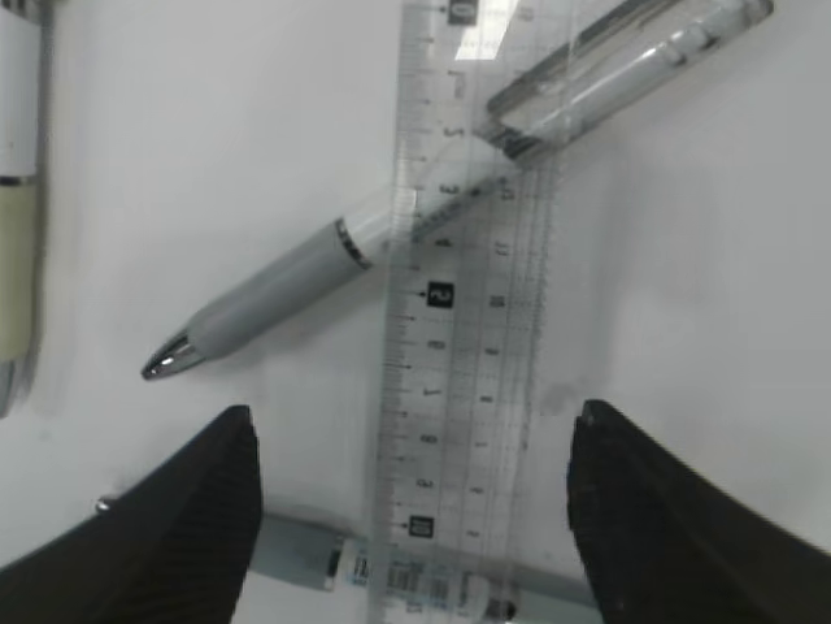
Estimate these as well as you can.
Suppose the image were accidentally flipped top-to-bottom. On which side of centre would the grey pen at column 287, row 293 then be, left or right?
left
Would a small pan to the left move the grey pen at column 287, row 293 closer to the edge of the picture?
no
